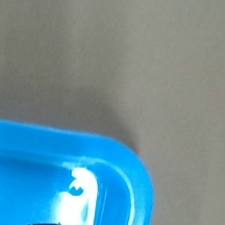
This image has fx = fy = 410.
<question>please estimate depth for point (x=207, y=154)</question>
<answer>Approximately 0.255 meters.</answer>
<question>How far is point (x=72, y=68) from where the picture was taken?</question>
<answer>About 0.236 meters from the camera.</answer>
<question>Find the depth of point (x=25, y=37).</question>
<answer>It's 0.230 meters away.</answer>
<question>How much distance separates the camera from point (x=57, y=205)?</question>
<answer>0.239 meters or so.</answer>
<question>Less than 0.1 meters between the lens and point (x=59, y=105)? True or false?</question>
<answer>false</answer>
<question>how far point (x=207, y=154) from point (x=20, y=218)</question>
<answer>Roughly 0.122 meters.</answer>
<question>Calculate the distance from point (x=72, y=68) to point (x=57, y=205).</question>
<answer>It's about 0.082 meters.</answer>
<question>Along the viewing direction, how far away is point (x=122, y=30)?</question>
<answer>Roughly 0.239 meters from the viewpoint.</answer>
